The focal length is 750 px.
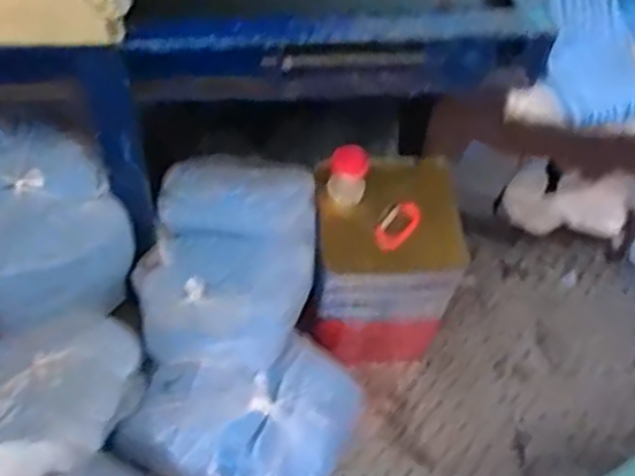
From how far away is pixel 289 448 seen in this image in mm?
1148

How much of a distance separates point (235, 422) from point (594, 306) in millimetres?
821

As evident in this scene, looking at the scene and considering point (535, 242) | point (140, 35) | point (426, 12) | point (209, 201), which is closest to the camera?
point (140, 35)

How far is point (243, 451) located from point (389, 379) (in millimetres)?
376

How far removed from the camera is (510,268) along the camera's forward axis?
1598 mm

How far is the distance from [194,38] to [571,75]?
0.502m

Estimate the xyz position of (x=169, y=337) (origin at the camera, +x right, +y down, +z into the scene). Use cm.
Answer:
(-24.7, 16.6, 122.0)

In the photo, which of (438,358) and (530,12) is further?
(438,358)

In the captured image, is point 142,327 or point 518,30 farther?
point 142,327

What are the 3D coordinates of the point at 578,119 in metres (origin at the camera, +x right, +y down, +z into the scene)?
(0.342, -0.155, 1.020)

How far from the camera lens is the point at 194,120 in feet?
5.093

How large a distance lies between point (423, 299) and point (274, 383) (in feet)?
0.963

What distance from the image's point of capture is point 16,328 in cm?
114.3

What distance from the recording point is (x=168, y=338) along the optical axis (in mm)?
1222

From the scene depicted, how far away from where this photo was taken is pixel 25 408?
3.743 feet

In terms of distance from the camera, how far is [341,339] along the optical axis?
1370 millimetres

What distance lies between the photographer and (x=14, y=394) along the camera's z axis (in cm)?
114.2

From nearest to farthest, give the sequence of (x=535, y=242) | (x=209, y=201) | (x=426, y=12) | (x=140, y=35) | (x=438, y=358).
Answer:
(x=140, y=35), (x=426, y=12), (x=209, y=201), (x=438, y=358), (x=535, y=242)

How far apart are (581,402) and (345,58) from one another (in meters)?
0.869

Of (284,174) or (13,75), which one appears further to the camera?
(284,174)

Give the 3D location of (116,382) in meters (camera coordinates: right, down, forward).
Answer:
(-0.332, 0.239, 1.201)

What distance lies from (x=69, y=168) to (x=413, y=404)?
2.509ft

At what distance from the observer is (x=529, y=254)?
1611mm
